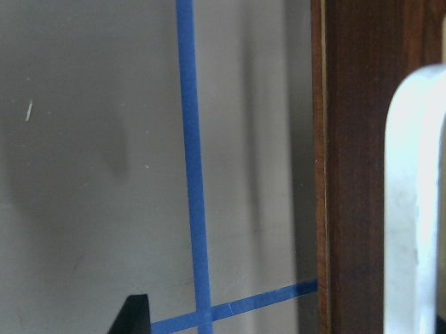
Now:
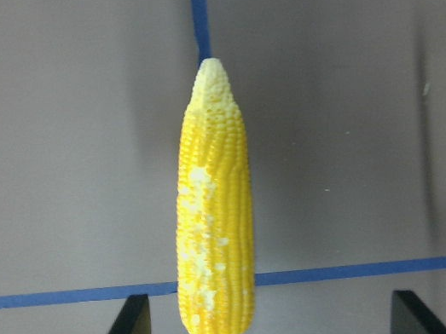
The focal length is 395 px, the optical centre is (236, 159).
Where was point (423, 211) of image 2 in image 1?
[44, 285]
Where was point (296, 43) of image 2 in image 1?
out of view
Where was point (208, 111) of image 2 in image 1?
out of view
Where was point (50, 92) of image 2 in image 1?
out of view
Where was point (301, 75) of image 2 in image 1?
out of view
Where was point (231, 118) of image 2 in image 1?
out of view
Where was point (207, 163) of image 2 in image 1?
out of view
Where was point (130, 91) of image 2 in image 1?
out of view
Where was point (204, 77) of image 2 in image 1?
out of view
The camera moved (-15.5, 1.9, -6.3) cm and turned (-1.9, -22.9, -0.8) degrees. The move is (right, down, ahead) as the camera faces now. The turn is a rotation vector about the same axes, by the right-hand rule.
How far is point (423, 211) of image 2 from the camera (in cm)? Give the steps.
In image 1: (44, 285)
Lens distortion: small
Without the rotation = (44, 285) rotated by (1.9, 22.9, 0.8) degrees = (215, 257)
Disparity in x = 215 - 423 = -208 px
Pixels from centre = 215 - 236 = -21 px
Depth = (focal length * move right - pixels from centre * move ahead) / disparity = (395 * (-15.5) - (-21) * (-6.3)) / (-208) = (-6122.5 - 132.3) / (-208) = -6254.8 / (-208) = 30.1 cm
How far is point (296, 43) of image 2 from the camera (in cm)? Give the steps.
In image 1: out of view, so can't triangulate
Depth by eye ~ 27.7 cm
